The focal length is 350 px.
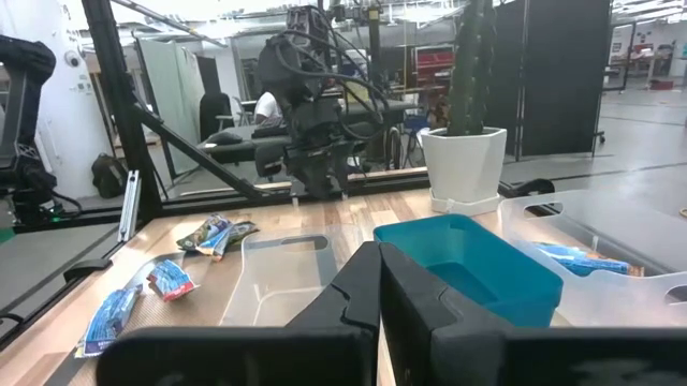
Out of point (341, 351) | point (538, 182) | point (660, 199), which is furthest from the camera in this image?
point (660, 199)

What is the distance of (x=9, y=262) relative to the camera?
0.61 metres

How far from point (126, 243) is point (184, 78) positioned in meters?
3.62

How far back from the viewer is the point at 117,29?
2.180 feet

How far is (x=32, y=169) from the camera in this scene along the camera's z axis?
708 millimetres

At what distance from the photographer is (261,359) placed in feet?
0.12

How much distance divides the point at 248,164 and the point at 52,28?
3.29 meters

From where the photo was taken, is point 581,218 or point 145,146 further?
point 145,146

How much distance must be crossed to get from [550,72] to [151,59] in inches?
154.82

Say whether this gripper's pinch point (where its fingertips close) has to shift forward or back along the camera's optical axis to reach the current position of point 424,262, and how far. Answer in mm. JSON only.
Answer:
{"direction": "forward", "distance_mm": 352}

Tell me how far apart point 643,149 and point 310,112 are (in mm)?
4479

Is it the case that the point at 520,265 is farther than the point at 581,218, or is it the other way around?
the point at 581,218

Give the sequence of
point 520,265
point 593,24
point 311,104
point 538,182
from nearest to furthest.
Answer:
1. point 520,265
2. point 311,104
3. point 538,182
4. point 593,24

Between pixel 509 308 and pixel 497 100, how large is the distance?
3.76 metres

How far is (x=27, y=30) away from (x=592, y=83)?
5201 millimetres

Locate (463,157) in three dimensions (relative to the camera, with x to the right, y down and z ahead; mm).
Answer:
(195, -64, 584)

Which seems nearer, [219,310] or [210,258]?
[219,310]

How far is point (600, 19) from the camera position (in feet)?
10.89

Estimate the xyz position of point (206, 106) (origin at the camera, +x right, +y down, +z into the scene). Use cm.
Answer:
(-142.2, -90.6, 355.8)

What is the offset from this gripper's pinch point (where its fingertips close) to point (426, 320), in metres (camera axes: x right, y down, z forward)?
(0.004, 0.004, -0.047)

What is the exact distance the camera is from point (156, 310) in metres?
0.42

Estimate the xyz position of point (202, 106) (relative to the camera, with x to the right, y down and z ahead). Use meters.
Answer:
(-1.466, -0.907, 3.560)

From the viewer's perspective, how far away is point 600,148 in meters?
3.84

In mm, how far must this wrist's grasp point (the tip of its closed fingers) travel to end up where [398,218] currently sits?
536

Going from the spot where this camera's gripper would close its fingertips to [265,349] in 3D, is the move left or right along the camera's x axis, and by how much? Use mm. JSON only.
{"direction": "left", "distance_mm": 19}

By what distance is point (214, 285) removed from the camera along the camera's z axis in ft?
1.53

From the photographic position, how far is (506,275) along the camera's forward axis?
37.8cm
